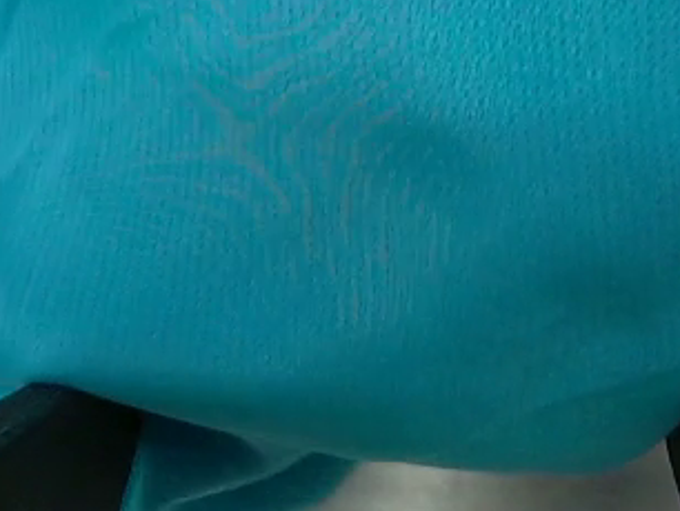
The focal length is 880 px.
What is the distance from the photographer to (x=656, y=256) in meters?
0.114

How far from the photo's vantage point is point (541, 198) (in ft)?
0.379

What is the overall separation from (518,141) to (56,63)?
0.252ft

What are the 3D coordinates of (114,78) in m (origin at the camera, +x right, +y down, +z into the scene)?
(-0.034, -0.027, 0.135)

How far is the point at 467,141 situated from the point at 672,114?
2.7 cm

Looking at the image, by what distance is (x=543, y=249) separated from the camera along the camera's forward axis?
0.381 feet

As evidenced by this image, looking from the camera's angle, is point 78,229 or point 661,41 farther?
point 78,229

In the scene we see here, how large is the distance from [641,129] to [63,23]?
0.305ft

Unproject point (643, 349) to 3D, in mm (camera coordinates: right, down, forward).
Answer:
(42, 13, 119)

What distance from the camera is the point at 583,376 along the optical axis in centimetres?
12.0

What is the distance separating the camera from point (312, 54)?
123 mm

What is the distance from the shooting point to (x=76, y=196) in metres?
0.134

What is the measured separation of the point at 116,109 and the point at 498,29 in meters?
0.058

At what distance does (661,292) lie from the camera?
116mm

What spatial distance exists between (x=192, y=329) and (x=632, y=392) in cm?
6.3

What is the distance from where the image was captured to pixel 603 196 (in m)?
0.114

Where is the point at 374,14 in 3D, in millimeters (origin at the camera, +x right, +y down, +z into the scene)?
(5, -33, 120)

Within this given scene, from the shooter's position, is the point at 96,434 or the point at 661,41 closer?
the point at 661,41

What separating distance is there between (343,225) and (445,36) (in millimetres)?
29

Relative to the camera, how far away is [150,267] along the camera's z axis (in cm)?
12.8
